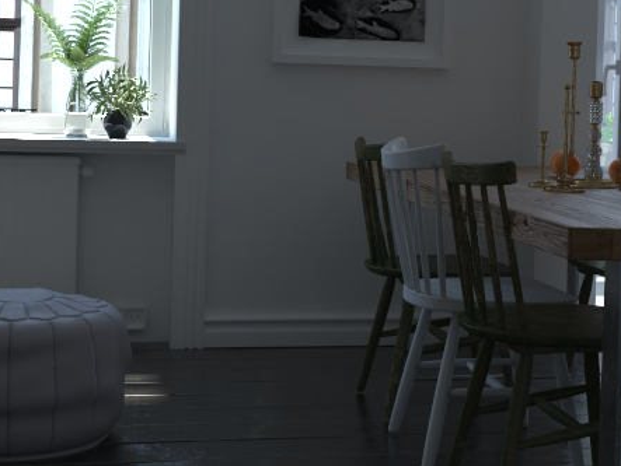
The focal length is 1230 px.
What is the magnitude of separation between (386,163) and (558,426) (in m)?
1.01

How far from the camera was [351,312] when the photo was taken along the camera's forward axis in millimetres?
4773

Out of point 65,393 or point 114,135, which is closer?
point 65,393

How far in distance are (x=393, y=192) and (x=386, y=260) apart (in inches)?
24.5

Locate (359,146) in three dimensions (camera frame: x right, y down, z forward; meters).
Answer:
(0.15, -0.27, 3.74)

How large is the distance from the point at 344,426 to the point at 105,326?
2.51ft

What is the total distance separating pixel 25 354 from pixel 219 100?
1662 millimetres

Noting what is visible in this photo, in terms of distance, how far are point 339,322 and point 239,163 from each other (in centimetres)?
72

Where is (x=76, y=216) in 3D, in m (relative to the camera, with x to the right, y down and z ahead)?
(-0.86, -0.07, 4.59)

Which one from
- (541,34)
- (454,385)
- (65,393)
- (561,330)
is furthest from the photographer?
(541,34)

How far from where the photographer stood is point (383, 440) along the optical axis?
349 centimetres

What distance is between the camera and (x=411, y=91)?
4715mm

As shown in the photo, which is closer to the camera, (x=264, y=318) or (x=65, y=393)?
(x=65, y=393)

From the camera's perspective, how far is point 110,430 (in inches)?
135

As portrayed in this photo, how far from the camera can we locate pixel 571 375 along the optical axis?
4.32 m

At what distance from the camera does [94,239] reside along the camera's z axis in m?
4.70

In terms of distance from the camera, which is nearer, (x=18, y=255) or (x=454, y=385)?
(x=454, y=385)

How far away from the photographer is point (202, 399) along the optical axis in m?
3.91

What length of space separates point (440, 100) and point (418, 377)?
1132 millimetres

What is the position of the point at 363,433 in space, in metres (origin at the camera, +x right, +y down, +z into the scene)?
(0.15, 0.56, 3.56)

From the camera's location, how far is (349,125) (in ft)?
15.4

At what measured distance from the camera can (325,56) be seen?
4608mm

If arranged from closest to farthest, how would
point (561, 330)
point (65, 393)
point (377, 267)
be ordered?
1. point (561, 330)
2. point (65, 393)
3. point (377, 267)
